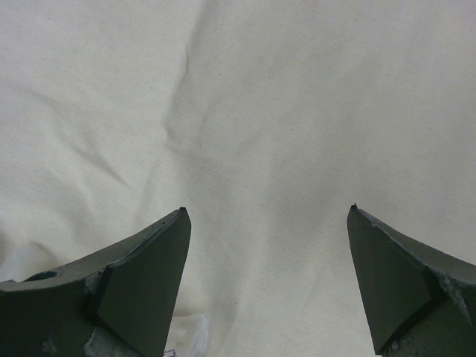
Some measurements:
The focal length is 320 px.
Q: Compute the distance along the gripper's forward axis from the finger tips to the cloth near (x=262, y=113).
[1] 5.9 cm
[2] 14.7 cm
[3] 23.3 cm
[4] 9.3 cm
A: 4
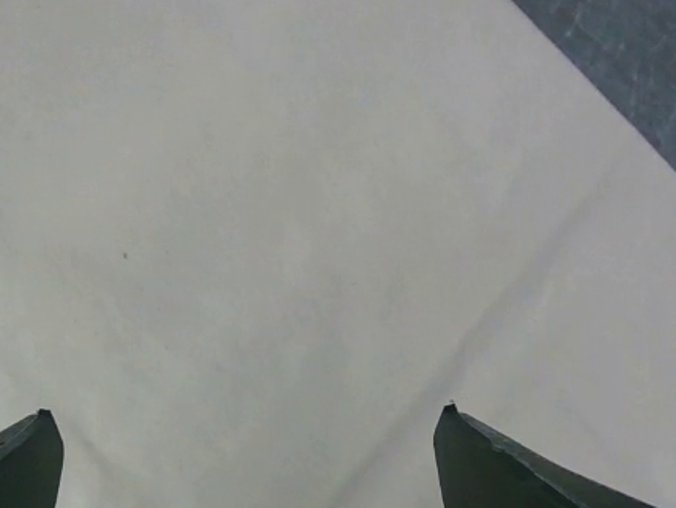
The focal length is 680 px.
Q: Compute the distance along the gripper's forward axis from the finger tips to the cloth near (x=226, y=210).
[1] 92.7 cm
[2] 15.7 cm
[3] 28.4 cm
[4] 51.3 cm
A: 2
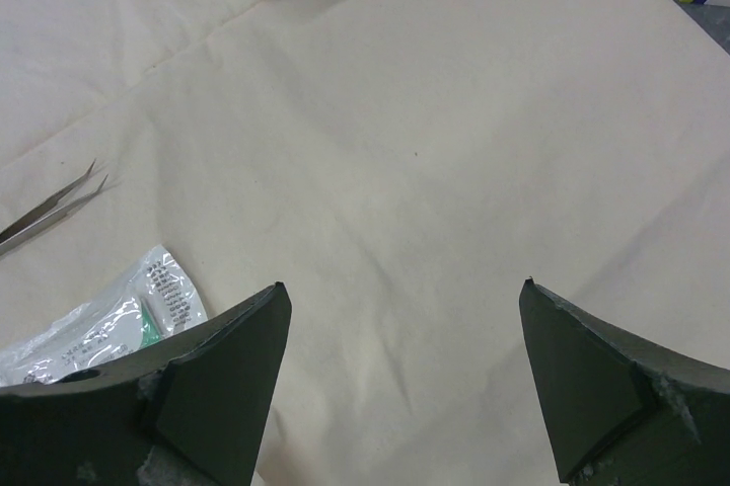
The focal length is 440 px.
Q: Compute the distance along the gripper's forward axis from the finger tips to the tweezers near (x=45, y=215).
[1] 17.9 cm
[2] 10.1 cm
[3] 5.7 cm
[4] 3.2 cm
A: 2
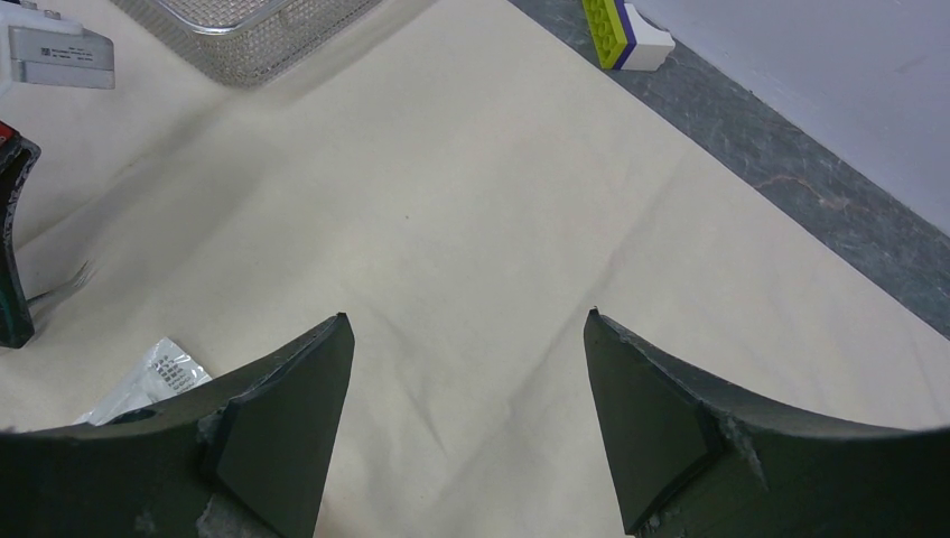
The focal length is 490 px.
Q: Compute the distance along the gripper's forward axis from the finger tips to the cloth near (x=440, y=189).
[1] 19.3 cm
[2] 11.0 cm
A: 1
